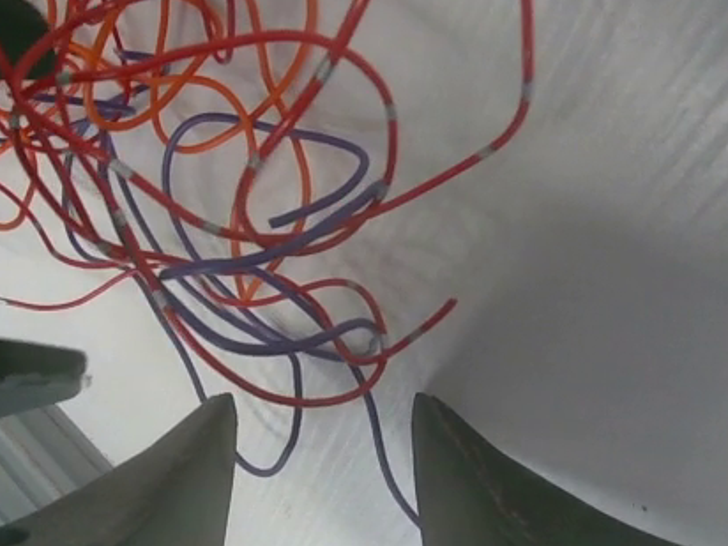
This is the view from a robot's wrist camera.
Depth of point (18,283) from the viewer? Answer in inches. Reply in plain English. The camera is separated from point (18,283) by 9.2 inches.
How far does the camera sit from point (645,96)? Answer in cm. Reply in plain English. The range from the camera to point (645,96) is 12.6 centimeters.
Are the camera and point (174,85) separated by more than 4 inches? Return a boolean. true
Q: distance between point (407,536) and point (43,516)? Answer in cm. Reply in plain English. The distance separating point (407,536) and point (43,516) is roughly 11.0 centimeters.
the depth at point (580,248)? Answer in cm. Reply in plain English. The estimated depth of point (580,248) from the camera is 13.6 centimeters.
